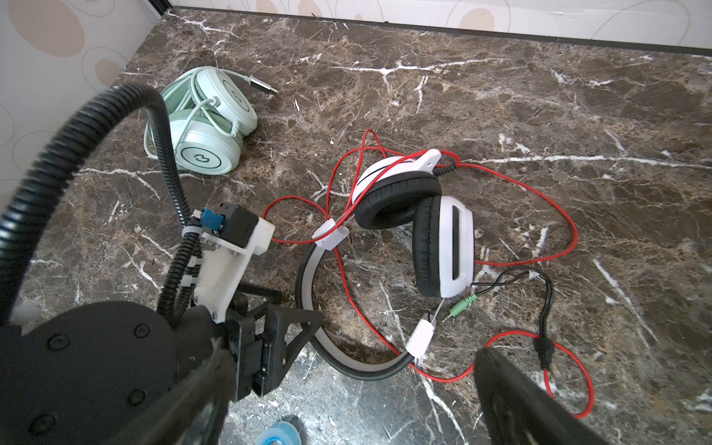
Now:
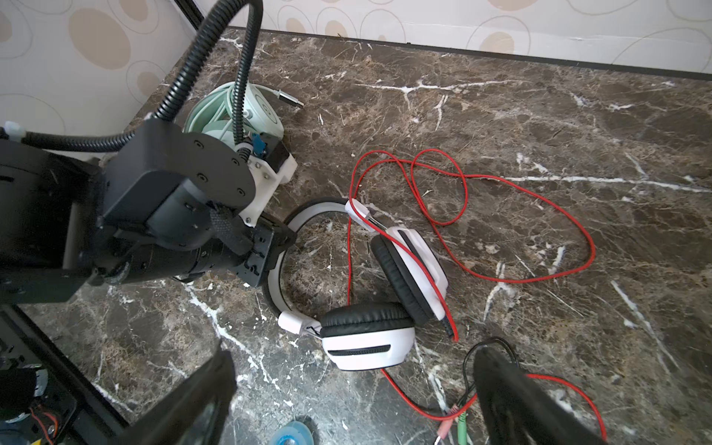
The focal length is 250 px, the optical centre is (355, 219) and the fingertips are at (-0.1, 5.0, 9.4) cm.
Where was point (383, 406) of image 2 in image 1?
[370, 399]
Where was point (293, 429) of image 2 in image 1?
[279, 430]
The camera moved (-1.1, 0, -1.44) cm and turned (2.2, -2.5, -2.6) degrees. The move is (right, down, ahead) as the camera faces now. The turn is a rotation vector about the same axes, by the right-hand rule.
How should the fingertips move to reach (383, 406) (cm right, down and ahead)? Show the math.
Same point in image 1: (370, 399)
Lens distortion: small, but non-square pixels can throw off triangulation
Estimated depth ≈ 28.4 cm
Right of the camera ≈ 3.2 cm
Down from the camera ≈ 19.9 cm
Offset = (right, down, depth) - fingertips = (3.2, 19.9, 28.4) - (-0.1, 5.0, 9.4) = (3.3, 14.9, 19.0) cm
Would the fingertips close on that exact spot? no
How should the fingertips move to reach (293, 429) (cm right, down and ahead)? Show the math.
Same point in image 1: (279, 430)
Lens distortion: small
Without the rotation = (279, 430) rotated by (-2.2, 2.5, 2.6) degrees = (279, 440)
Disparity in x = 279 - 293 = -14 px
Pixels from centre = 279 - 355 = -76 px
Depth = (focal length * move right - pixels from centre * move ahead) / disparity = (250 * (-1.1) - (-76) * (-1.44)) / (-14) = (-275 - 109.44) / (-14) = -384.44 / (-14) = 27.5 cm
Right of the camera ≈ -6.8 cm
Down from the camera ≈ 21.7 cm
Offset = (right, down, depth) - fingertips = (-6.8, 21.7, 27.5) - (-0.1, 5.0, 9.4) = (-6.7, 16.7, 18.1) cm
Would the fingertips close on that exact spot? no
